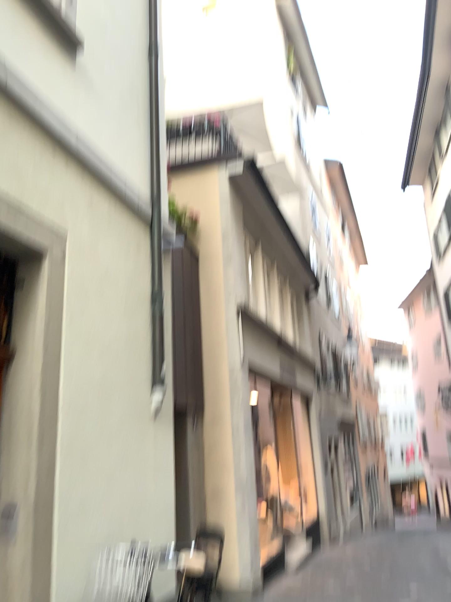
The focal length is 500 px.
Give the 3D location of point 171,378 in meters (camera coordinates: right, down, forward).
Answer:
(-0.51, 0.73, 4.67)

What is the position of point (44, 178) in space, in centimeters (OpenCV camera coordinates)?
(-116, -77, 321)

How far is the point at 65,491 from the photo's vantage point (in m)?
2.99

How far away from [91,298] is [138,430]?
3.80ft

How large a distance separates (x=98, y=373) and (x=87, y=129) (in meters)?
1.87

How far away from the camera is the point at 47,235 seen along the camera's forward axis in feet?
10.3

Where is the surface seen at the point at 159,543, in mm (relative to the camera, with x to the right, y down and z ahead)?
(-539, 1969, 4066)

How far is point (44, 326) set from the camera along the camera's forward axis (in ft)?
10.1

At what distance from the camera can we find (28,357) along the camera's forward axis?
3.01 m

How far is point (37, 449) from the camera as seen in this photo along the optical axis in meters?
2.86

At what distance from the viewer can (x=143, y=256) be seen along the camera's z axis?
4641mm

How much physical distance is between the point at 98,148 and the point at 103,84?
0.65 meters

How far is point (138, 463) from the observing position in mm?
3922

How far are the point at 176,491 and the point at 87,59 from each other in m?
3.69

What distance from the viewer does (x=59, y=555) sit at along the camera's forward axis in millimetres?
2822

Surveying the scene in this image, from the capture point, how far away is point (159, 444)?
4.36 metres

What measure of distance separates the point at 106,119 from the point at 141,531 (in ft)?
10.8
